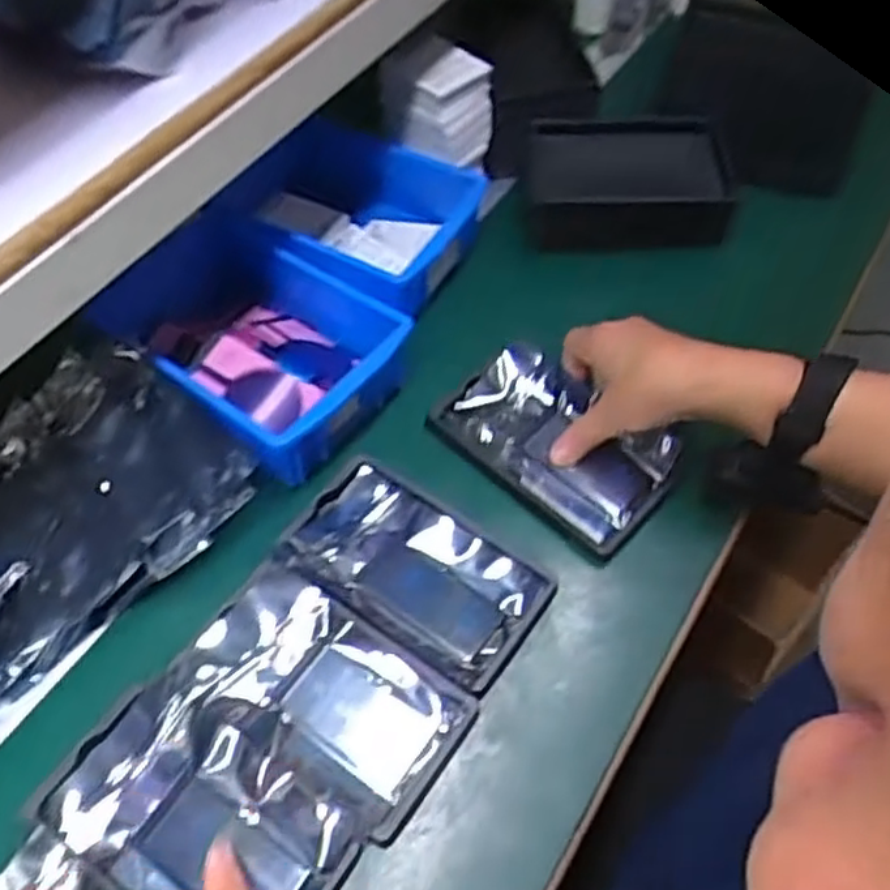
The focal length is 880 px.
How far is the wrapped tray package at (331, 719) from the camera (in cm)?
50.4
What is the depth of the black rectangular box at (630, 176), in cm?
72.3
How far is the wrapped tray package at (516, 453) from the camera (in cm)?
60.5
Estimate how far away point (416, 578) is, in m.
0.544
